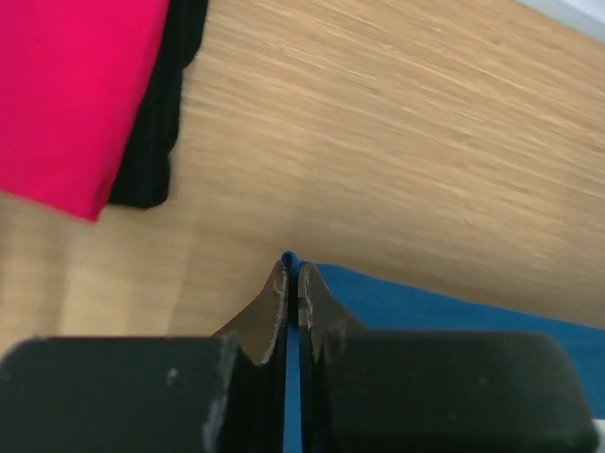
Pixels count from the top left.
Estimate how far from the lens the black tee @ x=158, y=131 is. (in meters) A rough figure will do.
0.29 m.
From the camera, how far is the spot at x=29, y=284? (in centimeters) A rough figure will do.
29 cm.
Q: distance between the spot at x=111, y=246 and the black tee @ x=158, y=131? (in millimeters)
95 mm.
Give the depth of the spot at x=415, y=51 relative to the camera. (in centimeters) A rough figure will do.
38 cm.
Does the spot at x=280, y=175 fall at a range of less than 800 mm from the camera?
Yes.
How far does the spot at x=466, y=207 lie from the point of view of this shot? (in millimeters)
392 mm.
